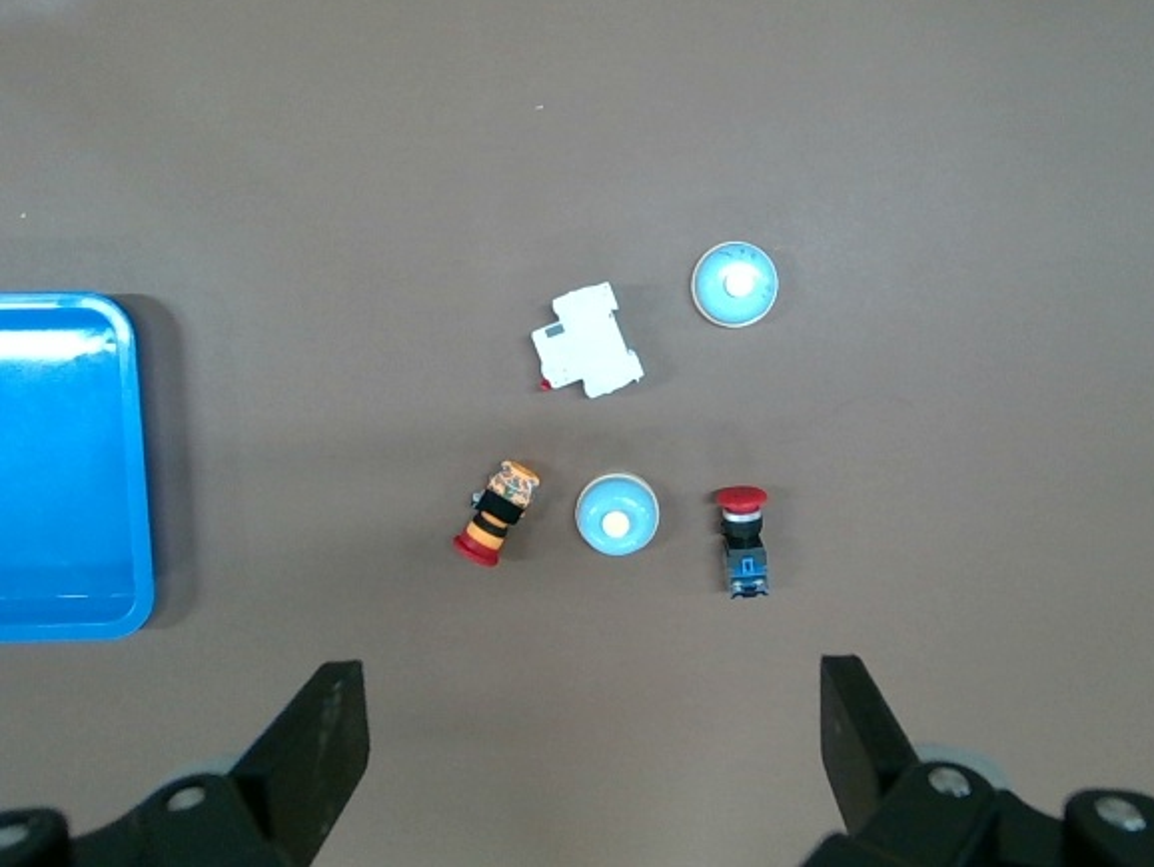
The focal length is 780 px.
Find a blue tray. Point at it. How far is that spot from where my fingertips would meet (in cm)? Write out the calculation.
Where the fingertips would meet: pixel (592, 672), depth: about 16.4 cm
Blue tray: pixel (76, 582), depth: about 60.7 cm
Forward = object depth - fingertip depth = 60.7 - 16.4 = 44.3 cm
Right of the fingertips: about -43.8 cm
Down from the fingertips: about 9.2 cm
Straight-line distance = sqrt(forward^2 + right^2 + down^2) = sqrt(44.3^2 + (-43.8)^2 + 9.2^2) = 63.0 cm
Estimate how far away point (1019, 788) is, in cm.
62.3
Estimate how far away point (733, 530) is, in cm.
57.6
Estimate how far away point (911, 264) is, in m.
0.589
